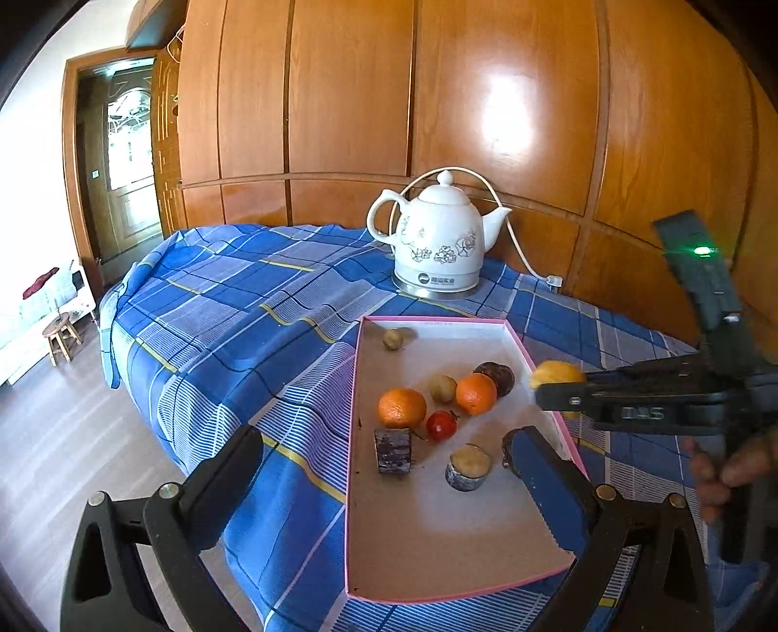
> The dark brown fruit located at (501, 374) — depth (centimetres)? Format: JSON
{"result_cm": 28.9}
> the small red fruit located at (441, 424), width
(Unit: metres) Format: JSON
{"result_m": 0.027}
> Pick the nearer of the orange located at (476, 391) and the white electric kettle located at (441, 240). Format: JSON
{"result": "orange"}
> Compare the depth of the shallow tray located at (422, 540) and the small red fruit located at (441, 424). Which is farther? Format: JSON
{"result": "small red fruit"}
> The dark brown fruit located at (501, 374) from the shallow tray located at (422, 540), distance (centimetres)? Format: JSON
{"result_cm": 18.0}
